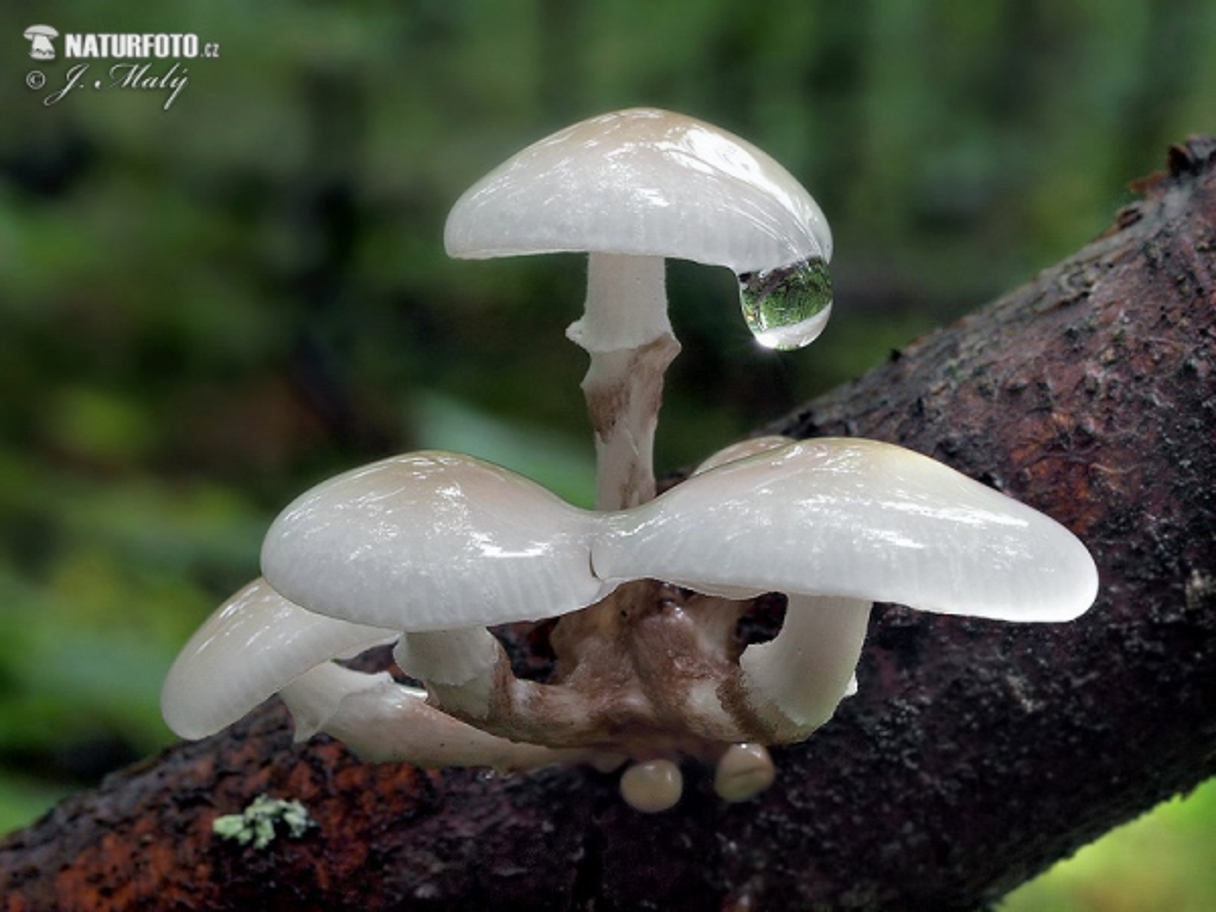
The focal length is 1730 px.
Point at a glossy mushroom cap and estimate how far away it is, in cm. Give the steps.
Position in the image: (643, 197)
Edges: (465, 193), (817, 205)
Span in pixels = √((817 - 465)² + (205 - 193)²) = 352 px
Actual span ≈ 1.8 cm
Distance from the camera = focal length · actual span / span in pixels = 1730 · 1.8 / 352 = 8.8 cm
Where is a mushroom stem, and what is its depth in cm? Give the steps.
Position in the image: (625, 371)
Edges: (623, 507), (625, 256)
Span in pixels = √((625 - 623)² + (507 - 256)²) = 251 px
Actual span ≈ 1.5 cm
Distance from the camera = focal length · actual span / span in pixels = 1730 · 1.5 / 251 = 10.3 cm
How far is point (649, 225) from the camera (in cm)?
8.7
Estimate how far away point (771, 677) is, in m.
0.10
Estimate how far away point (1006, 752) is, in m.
0.11
